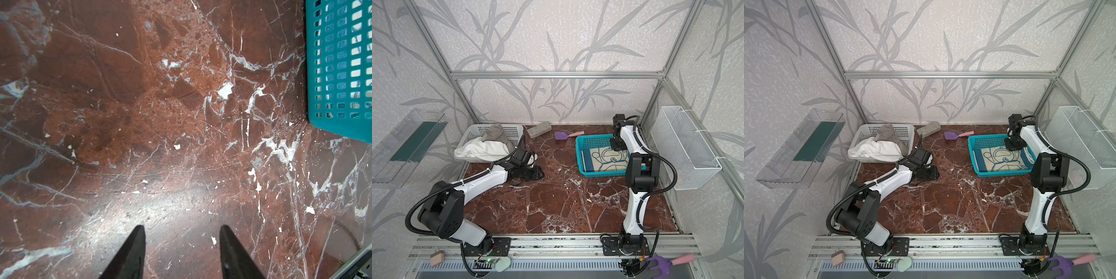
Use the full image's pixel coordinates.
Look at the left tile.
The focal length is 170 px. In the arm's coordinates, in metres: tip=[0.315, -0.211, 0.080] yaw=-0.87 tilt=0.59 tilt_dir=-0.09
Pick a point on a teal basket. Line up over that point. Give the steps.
Teal basket: pixel (362, 64)
Spot straight below the gripper: (146, 192)
Error right in the picture ≈ 0.218 m
Error up in the picture ≈ 0.119 m
Picture right, in the arm's axes = (cos(yaw), sin(yaw)) = (cos(-0.87), sin(-0.87)) = (0.645, -0.764)
Picture up, in the arm's axes = (-sin(yaw), cos(yaw)) = (0.764, 0.645)
Move = error right × picture right + error up × picture up = 0.218 × (0.645, -0.764) + 0.119 × (0.764, 0.645) = (0.232, -0.090) m
Target = tip + move = (0.315, -0.211) + (0.232, -0.090) = (0.547, -0.301) m
Distance to move = √(0.232² + (-0.090)²) = 0.249 m
Lined up before moving (within 0.02 m)? 0.249 ≥ 0.02, so no
